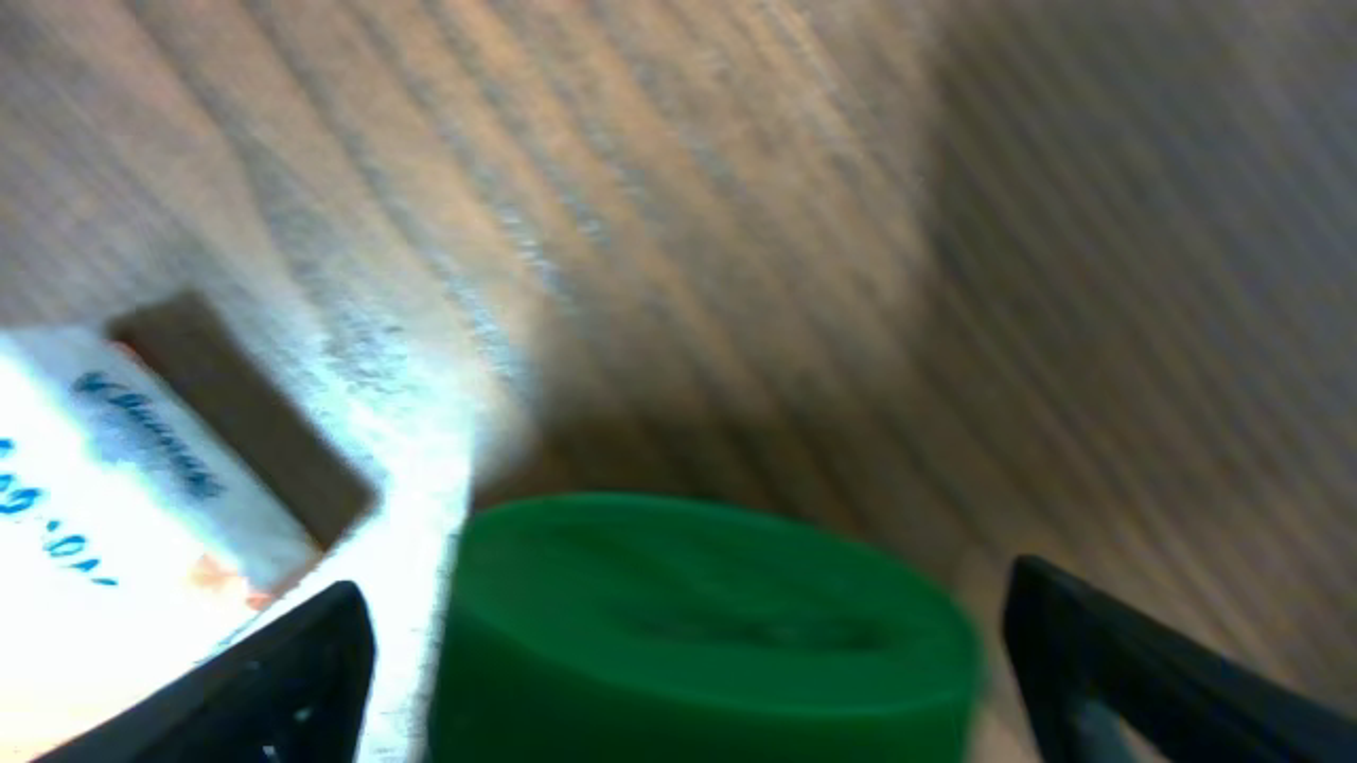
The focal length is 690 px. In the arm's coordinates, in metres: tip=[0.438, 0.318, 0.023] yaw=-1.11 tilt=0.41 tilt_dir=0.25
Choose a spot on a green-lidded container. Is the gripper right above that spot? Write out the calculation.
Green-lidded container: at (685, 632)
Where the gripper would land: (663, 595)
Error right in the image ≈ 0.003 m
Error up in the image ≈ -0.005 m
Image right, in the arm's axes = (cos(yaw), sin(yaw)) = (cos(-1.11), sin(-1.11)) = (0.445, -0.896)
Image up, in the arm's axes = (-sin(yaw), cos(yaw)) = (0.896, 0.445)
Move = error right × image right + error up × image up = 0.003 × (0.445, -0.896) + (-0.005) × (0.896, 0.445) = (-0.003, -0.005) m
Target = tip + move = (0.438, 0.318) + (-0.003, -0.005) = (0.435, 0.313) m
Length of the move = √((-0.003)² + (-0.005)²) = 0.006 m
Lined up (within 0.02 m)? 0.006 < 0.02, so yes
